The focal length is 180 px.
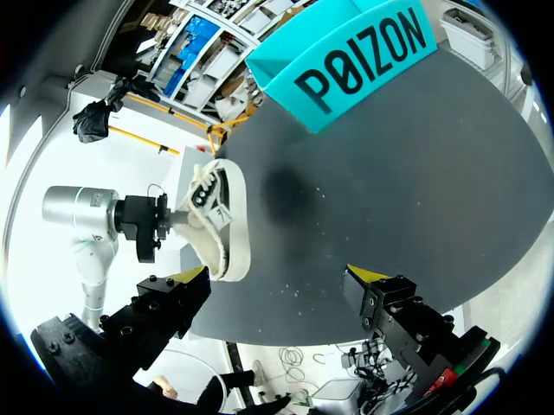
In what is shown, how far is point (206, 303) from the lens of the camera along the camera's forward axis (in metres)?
0.507

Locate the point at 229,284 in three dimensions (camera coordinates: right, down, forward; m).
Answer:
(-0.129, 0.210, 0.441)

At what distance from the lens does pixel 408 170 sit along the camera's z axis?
21.8 cm

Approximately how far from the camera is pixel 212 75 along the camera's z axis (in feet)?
5.326

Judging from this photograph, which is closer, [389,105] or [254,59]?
[389,105]

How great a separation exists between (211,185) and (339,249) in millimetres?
234

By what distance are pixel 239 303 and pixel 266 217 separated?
22.6cm

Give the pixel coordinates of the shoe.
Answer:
(222, 225)

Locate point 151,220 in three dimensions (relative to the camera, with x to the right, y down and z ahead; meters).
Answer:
(-0.207, 0.025, 0.246)

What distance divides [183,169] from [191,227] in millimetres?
341

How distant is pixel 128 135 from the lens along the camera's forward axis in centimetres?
108.9

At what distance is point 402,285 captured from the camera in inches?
2.61

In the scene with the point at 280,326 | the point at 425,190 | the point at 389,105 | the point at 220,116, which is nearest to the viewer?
the point at 425,190

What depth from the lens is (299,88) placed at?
260 mm

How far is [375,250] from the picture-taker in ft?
0.757

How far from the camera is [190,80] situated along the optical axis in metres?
1.743

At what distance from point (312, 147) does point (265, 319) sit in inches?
14.76

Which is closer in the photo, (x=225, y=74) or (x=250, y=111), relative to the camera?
(x=225, y=74)

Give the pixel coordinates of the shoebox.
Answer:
(363, 52)
